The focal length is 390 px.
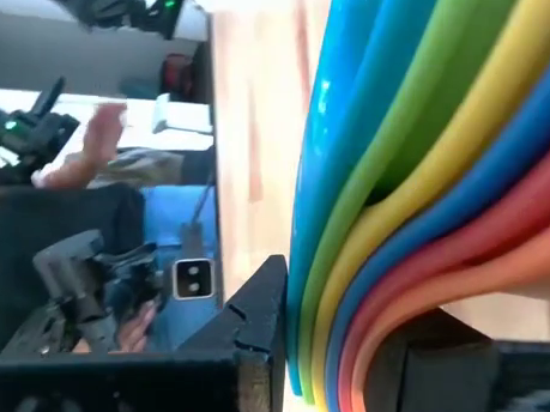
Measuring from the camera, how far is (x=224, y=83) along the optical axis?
42.9 cm

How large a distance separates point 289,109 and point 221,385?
259mm

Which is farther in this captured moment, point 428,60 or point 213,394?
point 428,60

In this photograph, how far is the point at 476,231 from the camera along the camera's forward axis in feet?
0.19

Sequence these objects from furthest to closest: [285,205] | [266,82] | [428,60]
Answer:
[266,82] → [285,205] → [428,60]

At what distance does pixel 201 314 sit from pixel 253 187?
189 millimetres

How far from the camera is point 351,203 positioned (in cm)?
7.0

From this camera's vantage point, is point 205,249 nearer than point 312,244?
No

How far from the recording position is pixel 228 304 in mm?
74

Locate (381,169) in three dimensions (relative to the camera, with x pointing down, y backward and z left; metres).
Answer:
(-0.006, -0.066, -0.018)

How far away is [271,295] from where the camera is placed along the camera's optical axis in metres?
0.08

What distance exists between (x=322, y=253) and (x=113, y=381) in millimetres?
48

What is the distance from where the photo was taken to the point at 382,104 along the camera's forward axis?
0.06 meters

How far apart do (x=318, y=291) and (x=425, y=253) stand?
2.5cm

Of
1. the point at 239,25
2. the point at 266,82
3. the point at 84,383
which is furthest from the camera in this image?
the point at 239,25

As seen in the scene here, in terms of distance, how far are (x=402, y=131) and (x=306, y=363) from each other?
0.06 meters

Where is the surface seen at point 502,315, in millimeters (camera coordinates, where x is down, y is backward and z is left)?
(37, -131, -77)

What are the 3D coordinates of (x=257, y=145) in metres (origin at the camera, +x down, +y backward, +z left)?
(-0.053, -0.339, 0.016)

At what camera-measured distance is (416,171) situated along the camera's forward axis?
6.3 centimetres

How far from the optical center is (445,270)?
0.06 metres

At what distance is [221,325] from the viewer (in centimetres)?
6.6

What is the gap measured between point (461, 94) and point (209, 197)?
1.430ft

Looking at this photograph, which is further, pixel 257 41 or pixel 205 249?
pixel 205 249
